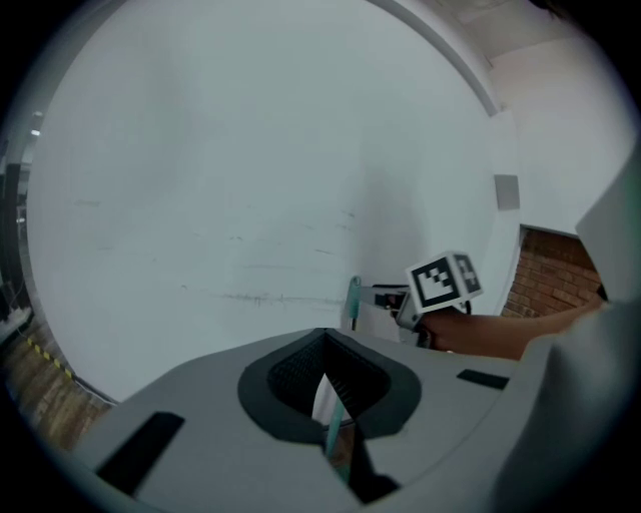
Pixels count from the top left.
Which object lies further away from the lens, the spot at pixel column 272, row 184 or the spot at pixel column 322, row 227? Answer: The spot at pixel column 322, row 227
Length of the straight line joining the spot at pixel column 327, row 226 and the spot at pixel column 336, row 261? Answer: 77 millimeters
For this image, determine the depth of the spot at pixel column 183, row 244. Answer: 226 millimeters
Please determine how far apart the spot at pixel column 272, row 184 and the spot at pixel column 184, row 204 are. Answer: 169 millimeters
